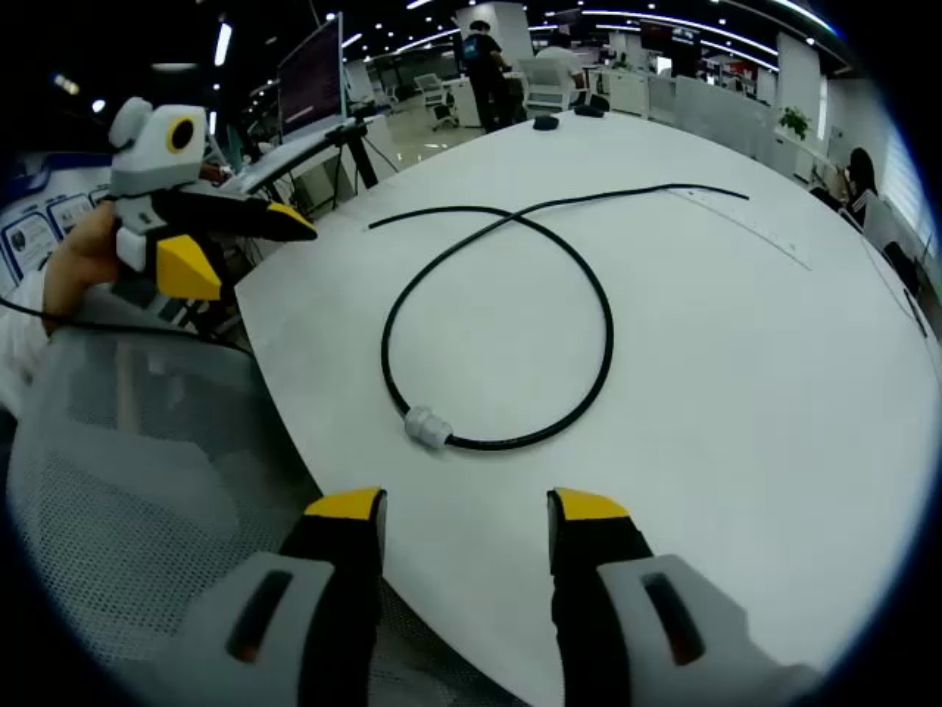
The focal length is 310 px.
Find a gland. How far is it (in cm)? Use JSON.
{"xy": [429, 427], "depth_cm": 19.6}
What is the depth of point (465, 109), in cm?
311.1
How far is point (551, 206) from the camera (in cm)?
35.9
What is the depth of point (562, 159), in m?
0.459
